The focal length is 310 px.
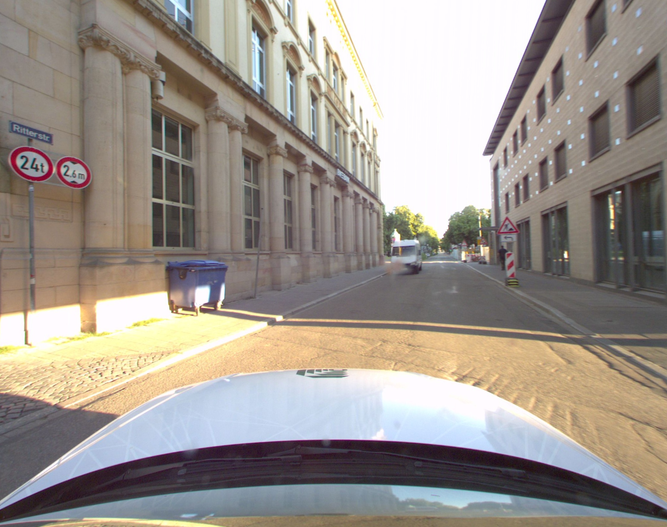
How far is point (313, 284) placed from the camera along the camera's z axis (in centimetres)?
1515

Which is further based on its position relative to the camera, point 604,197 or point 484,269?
point 484,269

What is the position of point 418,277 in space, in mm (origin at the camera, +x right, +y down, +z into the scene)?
(5001, 811, 19031)

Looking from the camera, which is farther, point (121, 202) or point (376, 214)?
point (376, 214)

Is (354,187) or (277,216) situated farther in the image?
(354,187)

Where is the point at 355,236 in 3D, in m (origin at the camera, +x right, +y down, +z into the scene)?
(1.67, -2.28, 26.18)

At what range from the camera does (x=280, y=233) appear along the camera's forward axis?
13027 millimetres

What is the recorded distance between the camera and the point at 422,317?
746 centimetres

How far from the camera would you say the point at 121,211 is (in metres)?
6.29

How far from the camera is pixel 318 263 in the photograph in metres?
17.8

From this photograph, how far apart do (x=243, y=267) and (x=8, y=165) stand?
20.3 feet

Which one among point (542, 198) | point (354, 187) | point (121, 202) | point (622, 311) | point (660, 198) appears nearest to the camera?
point (121, 202)

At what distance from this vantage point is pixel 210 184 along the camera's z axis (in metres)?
9.38

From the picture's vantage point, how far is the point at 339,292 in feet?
41.9

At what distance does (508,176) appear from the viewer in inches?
1002

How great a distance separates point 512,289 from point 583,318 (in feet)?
18.1

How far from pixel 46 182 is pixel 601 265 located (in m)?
15.8

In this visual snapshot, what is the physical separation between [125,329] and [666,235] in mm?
12478

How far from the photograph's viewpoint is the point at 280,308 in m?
9.06

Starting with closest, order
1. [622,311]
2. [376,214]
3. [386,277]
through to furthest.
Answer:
[622,311] < [386,277] < [376,214]

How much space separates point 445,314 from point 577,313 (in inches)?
113

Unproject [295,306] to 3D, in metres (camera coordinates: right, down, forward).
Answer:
(-1.20, 1.26, 9.40)

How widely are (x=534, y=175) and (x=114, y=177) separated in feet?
66.6
